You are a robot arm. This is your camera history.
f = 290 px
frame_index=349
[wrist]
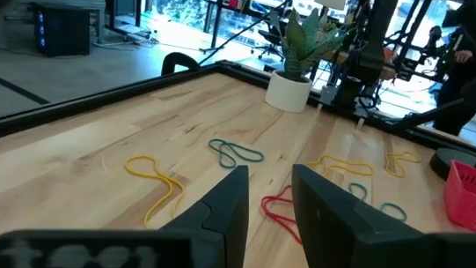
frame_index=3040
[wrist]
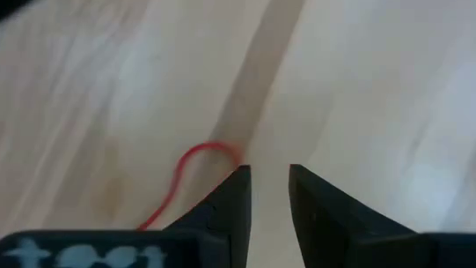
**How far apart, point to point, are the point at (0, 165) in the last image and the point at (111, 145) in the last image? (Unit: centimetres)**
4.3 cm.

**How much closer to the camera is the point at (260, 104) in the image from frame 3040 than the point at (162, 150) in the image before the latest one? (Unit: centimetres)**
28.8 cm.

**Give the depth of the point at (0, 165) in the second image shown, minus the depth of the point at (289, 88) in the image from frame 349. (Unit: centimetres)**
-52.7 cm.

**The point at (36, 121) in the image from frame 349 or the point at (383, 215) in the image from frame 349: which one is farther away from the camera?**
The point at (36, 121) in the image from frame 349.

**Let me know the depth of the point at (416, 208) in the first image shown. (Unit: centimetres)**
41.8 cm.

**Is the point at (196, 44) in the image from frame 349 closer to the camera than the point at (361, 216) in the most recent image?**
No.

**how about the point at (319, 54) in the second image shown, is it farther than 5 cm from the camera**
Yes.

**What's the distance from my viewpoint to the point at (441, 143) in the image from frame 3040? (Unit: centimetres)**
13.3 cm.

